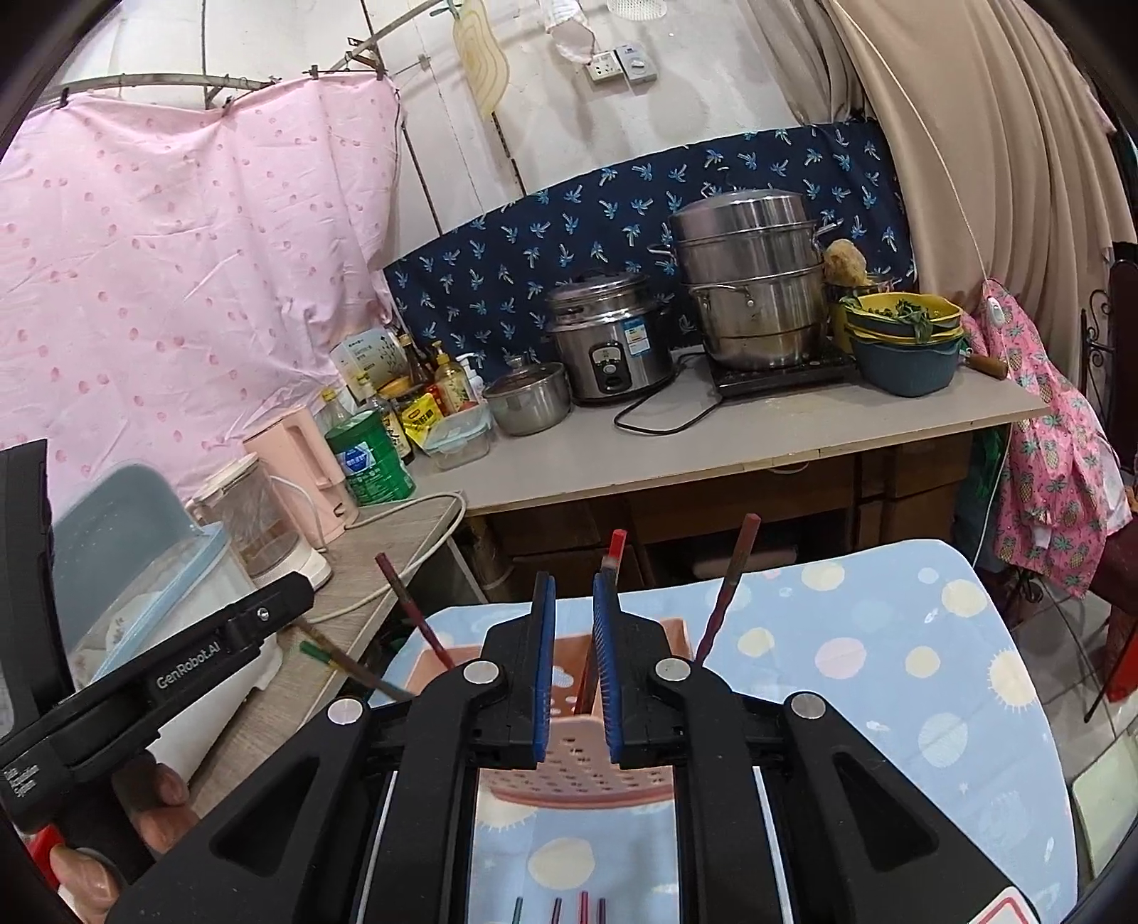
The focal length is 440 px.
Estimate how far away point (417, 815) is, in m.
0.044
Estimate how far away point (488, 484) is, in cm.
78.1
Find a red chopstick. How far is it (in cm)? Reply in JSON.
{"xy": [412, 610], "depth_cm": 28.4}
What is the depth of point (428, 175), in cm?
104.8
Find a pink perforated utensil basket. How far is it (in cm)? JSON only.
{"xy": [578, 775], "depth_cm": 24.8}
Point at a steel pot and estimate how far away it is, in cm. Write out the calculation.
Position in the image: (527, 402)
Edges: (487, 404), (568, 384)
Apparent size = √((568 - 487)² + (404 - 384)²) = 83 px
True size ≈ 17.7 cm
Distance from the camera = focal length × true size / apparent size = 440 × 17.7 / 83 = 93.8 cm
